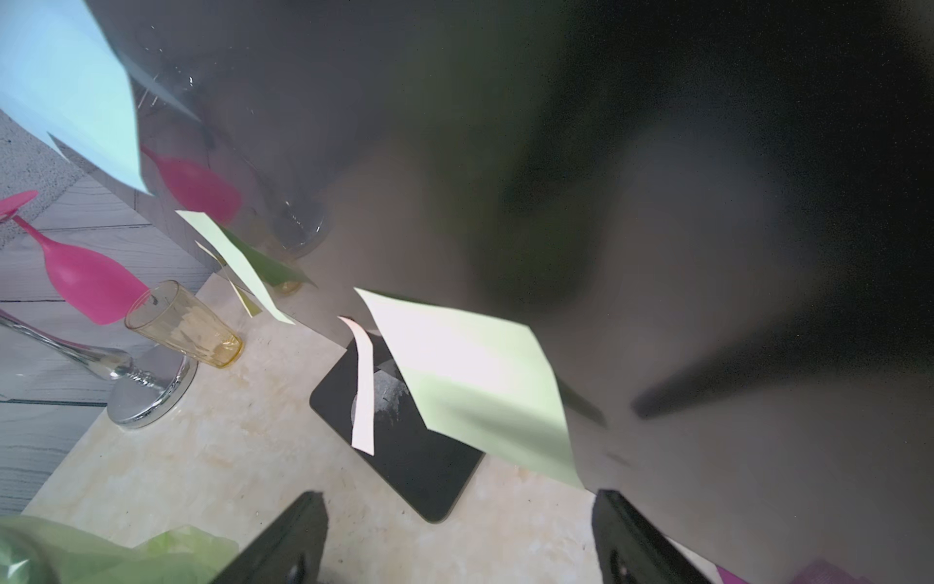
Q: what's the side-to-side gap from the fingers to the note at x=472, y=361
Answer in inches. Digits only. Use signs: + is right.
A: 0.1
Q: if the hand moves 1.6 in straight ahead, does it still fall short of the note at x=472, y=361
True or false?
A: False.
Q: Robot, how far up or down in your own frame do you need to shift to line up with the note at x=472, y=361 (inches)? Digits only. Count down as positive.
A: -1.1
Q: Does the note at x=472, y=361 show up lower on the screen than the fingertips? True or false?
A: False.
